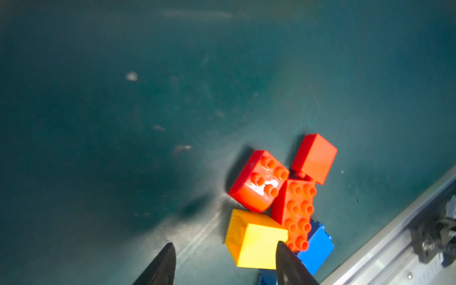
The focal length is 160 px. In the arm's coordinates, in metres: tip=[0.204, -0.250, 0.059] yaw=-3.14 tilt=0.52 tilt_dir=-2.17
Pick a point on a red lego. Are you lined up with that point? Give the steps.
Red lego: pixel (263, 175)
Spot straight below the gripper: (209, 206)
Offset right in the picture ≈ 0.042 m
Offset up in the picture ≈ 0.027 m
Picture right, in the arm's axes = (cos(yaw), sin(yaw)) = (cos(-3.14), sin(-3.14)) = (-1.000, -0.002)
Picture up, in the arm's axes = (-sin(yaw), cos(yaw)) = (0.002, -1.000)
Move = offset right × picture right + offset up × picture up = 0.042 × (-1.000, -0.002) + 0.027 × (0.002, -1.000) = (-0.042, -0.027) m
New position = tip + move = (0.204, -0.250) + (-0.042, -0.027) = (0.162, -0.277) m
Length of the move = √((-0.042)² + (-0.027)²) = 0.050 m
Lined up (within 0.02 m)? 0.050 ≥ 0.02, so no
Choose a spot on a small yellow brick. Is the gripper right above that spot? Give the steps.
Small yellow brick: pixel (255, 233)
Spot straight below the gripper: (209, 206)
Offset right in the picture ≈ 0.029 m
Offset up in the picture ≈ -0.011 m
Picture right, in the arm's axes = (cos(yaw), sin(yaw)) = (cos(-3.14), sin(-3.14)) = (-1.000, -0.002)
Picture up, in the arm's axes = (-sin(yaw), cos(yaw)) = (0.002, -1.000)
Move = offset right × picture right + offset up × picture up = 0.029 × (-1.000, -0.002) + (-0.011) × (0.002, -1.000) = (-0.029, 0.011) m
New position = tip + move = (0.204, -0.250) + (-0.029, 0.011) = (0.175, -0.239) m
Length of the move = √((-0.029)² + 0.011²) = 0.031 m
Lined up (within 0.02 m)? 0.031 ≥ 0.02, so no
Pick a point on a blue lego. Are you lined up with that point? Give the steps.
Blue lego: pixel (312, 257)
Spot straight below the gripper: (209, 206)
Offset right in the picture ≈ 0.104 m
Offset up in the picture ≈ -0.057 m
Picture right, in the arm's axes = (cos(yaw), sin(yaw)) = (cos(-3.14), sin(-3.14)) = (-1.000, -0.002)
Picture up, in the arm's axes = (-sin(yaw), cos(yaw)) = (0.002, -1.000)
Move = offset right × picture right + offset up × picture up = 0.104 × (-1.000, -0.002) + (-0.057) × (0.002, -1.000) = (-0.104, 0.057) m
New position = tip + move = (0.204, -0.250) + (-0.104, 0.057) = (0.100, -0.193) m
Length of the move = √((-0.104)² + 0.057²) = 0.119 m
Lined up (within 0.02 m)? 0.119 ≥ 0.02, so no
